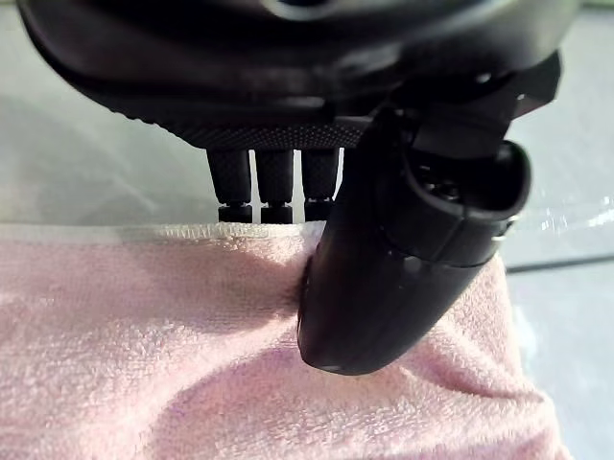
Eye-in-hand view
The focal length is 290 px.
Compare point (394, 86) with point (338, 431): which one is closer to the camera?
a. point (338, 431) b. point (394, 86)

b

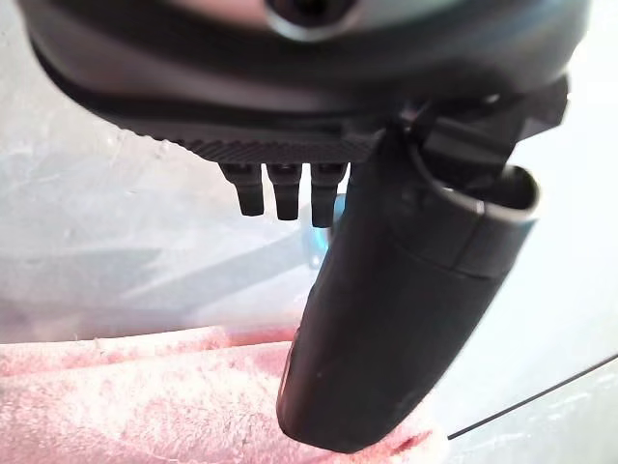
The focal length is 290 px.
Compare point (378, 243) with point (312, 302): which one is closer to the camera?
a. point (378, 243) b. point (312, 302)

a

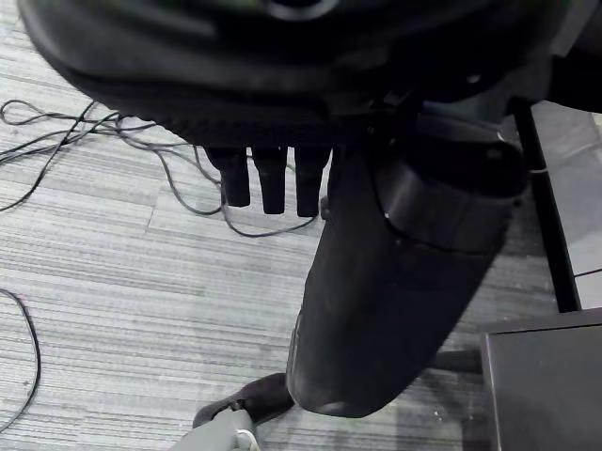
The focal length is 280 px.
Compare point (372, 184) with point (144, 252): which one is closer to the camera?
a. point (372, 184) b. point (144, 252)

a

